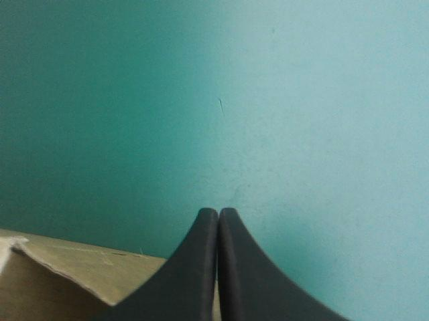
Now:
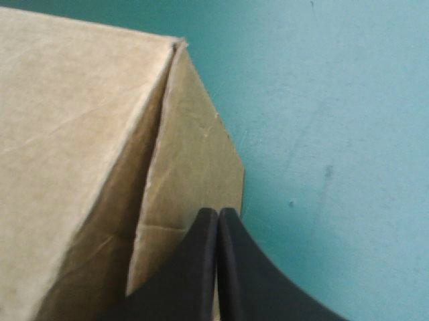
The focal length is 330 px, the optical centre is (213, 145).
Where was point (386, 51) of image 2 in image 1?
[283, 137]
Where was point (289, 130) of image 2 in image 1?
hidden
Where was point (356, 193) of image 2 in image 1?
hidden
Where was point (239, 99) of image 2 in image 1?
[163, 195]
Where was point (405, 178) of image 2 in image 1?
[315, 254]
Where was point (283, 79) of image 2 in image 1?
[200, 172]
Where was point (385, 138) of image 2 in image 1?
[293, 217]
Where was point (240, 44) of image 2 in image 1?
[160, 143]
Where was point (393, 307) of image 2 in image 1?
out of view
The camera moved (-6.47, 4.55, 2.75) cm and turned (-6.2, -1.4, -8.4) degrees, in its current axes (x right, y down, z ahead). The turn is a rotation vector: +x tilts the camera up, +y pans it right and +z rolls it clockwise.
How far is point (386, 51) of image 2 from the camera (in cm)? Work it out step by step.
Match in image 1: (283, 137)
Lens distortion: small
Corrected for the turn = (283, 137) rotated by (6.2, 1.4, 8.4) degrees = (295, 112)
Disparity in x = 295 - 386 = -91 px
Pixels from centre = 295 - 213 = 82 px
Depth = (focal length × move right - pixels from centre × move ahead) / disparity = (330 × (-6.47) - 82 × 2.75) / (-91) = (-2135.1 - 225.5) / (-91) = -2360.6 / (-91) = 25.9 cm
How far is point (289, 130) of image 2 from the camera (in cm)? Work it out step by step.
Match in image 1: hidden, so can't triangulate
Depth by eye ≈ 27.0 cm
